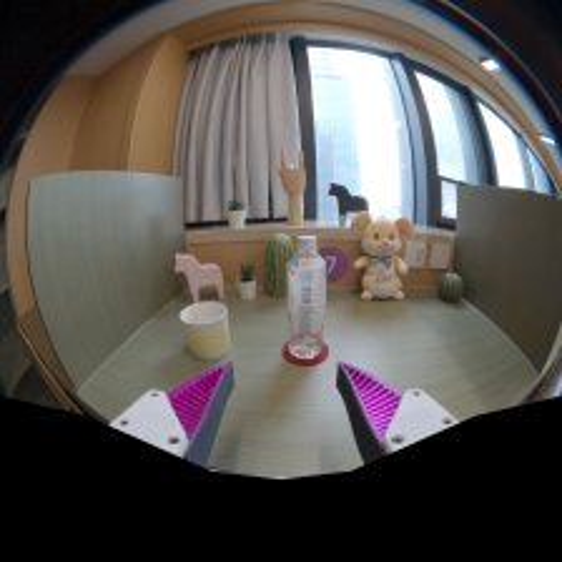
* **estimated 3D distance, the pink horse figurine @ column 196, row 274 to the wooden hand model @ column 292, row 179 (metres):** 0.447
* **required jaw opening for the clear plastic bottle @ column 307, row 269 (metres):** 0.056
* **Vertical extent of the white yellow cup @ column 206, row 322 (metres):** 0.087
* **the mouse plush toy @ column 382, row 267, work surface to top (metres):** 0.228
